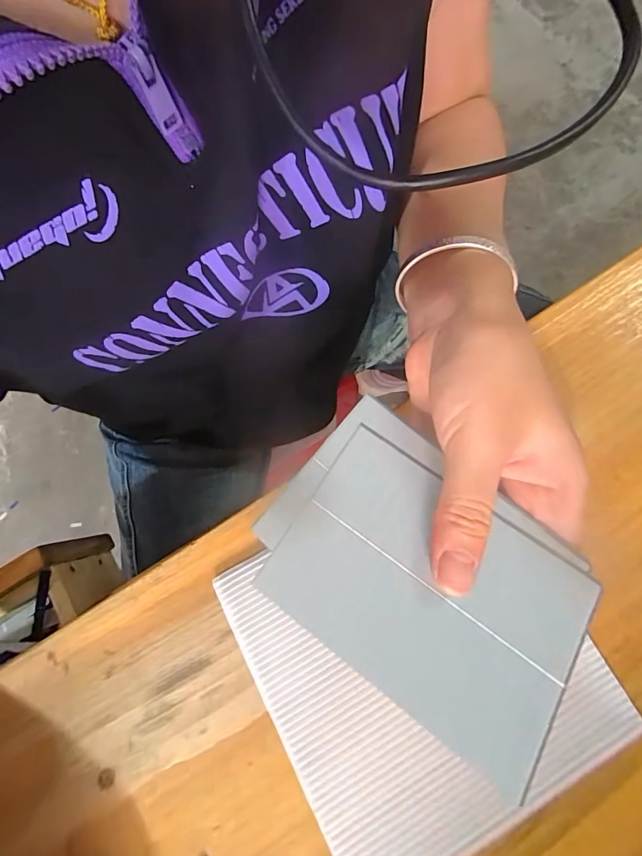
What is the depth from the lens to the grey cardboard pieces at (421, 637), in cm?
16.4
